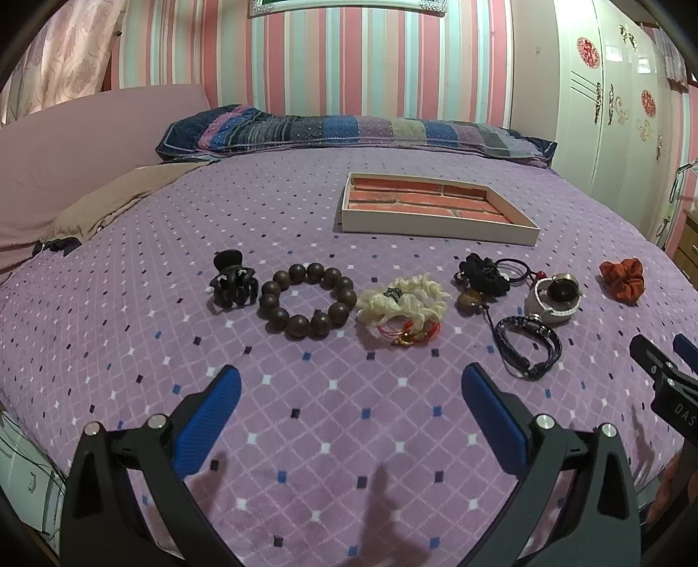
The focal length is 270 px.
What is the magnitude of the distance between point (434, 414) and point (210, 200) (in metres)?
0.616

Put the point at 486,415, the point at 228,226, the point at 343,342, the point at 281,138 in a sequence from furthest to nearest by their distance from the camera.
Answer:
the point at 281,138, the point at 228,226, the point at 343,342, the point at 486,415

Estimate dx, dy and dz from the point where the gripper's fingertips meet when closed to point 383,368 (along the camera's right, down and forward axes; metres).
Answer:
(0.027, 0.030, 0.073)

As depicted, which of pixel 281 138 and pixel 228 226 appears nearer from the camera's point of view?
pixel 228 226

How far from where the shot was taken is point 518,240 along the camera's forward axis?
376 millimetres

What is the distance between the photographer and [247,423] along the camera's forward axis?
0.551 ft

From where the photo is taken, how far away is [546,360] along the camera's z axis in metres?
0.184

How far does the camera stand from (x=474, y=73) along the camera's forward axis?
1298mm

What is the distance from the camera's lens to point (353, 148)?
1.073 meters

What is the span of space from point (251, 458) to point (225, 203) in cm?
51.9

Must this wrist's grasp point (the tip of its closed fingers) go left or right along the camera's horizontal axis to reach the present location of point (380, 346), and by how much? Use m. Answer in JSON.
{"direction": "right", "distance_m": 0.026}

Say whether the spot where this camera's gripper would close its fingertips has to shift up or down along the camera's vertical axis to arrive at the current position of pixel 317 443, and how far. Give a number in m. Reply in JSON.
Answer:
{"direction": "down", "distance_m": 0.072}

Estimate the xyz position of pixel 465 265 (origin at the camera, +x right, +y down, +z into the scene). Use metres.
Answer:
(0.129, -0.023, 0.280)

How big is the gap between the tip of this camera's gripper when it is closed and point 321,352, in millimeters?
92

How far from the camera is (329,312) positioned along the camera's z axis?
238mm

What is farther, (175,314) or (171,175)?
(171,175)

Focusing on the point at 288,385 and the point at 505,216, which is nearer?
the point at 288,385

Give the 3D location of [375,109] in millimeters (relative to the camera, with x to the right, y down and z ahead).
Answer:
(181, -1216, 1554)

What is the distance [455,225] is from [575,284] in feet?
0.644

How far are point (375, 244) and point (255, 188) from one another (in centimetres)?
41.5

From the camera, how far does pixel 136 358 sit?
0.193 metres

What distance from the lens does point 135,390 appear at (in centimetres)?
16.9

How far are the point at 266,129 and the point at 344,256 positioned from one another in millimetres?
1164

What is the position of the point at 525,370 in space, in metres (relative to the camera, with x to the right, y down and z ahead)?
(0.149, 0.071, 0.185)

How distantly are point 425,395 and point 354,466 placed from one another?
0.074 meters

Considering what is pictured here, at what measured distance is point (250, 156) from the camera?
1032mm

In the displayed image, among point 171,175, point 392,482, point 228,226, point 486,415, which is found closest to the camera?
point 486,415
